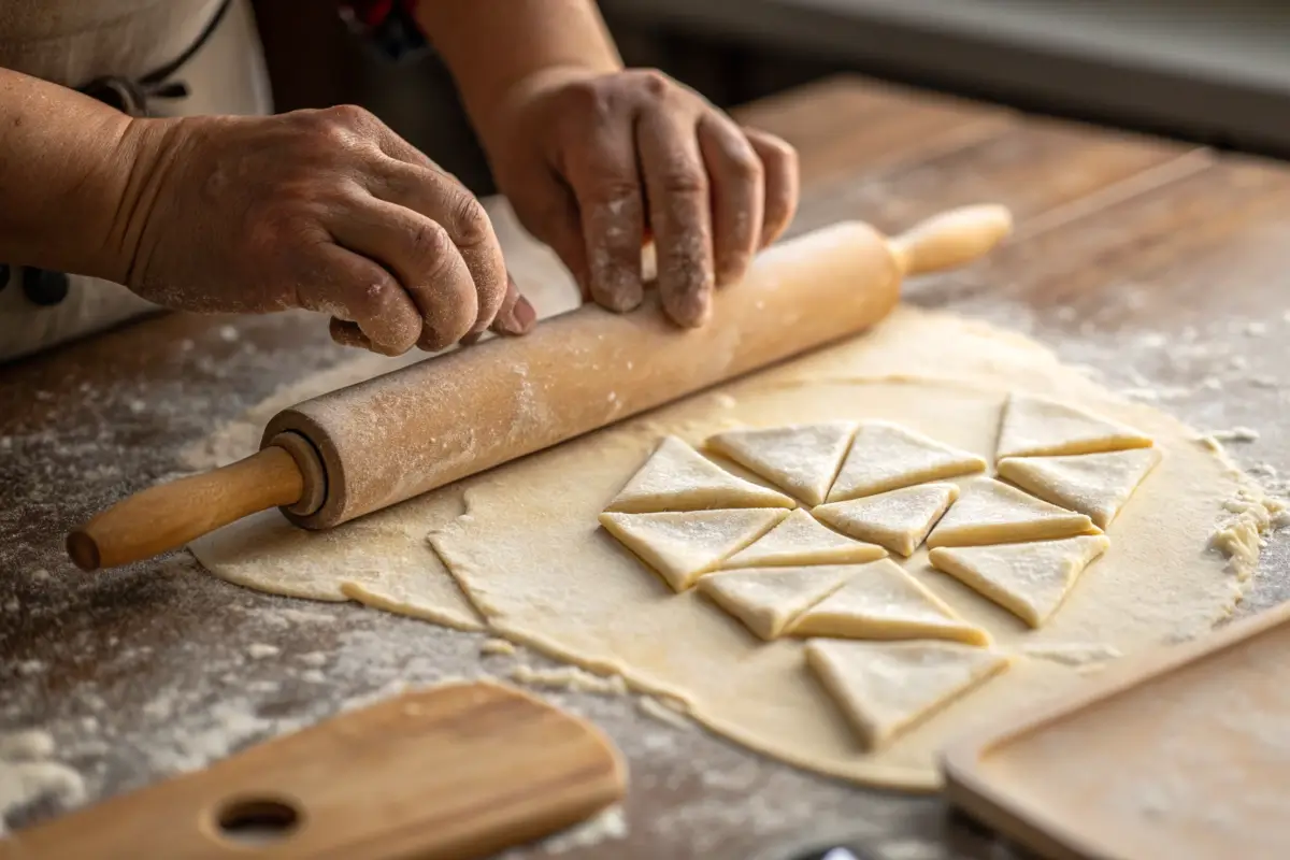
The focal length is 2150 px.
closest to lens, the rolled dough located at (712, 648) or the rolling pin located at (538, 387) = the rolled dough
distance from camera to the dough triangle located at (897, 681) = 682 mm
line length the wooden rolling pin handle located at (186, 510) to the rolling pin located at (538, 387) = 150 mm
